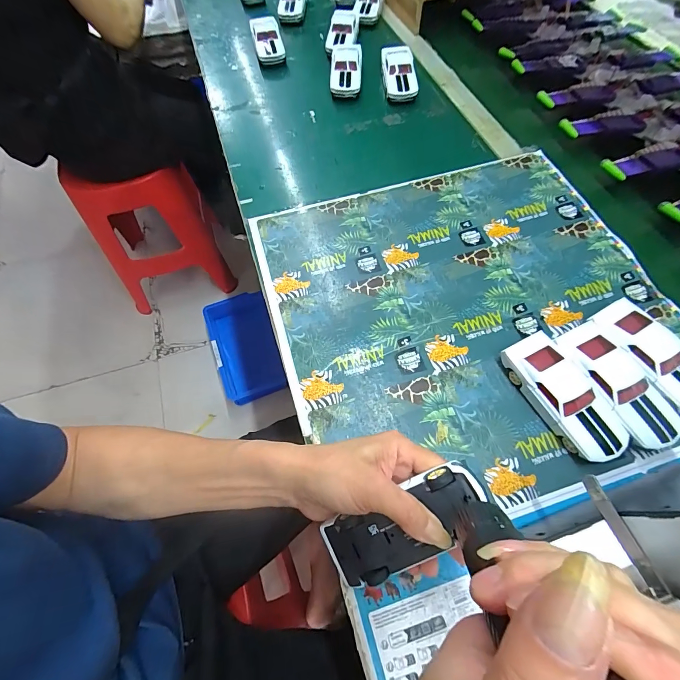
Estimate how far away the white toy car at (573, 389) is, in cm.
34.0
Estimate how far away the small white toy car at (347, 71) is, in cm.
61.0
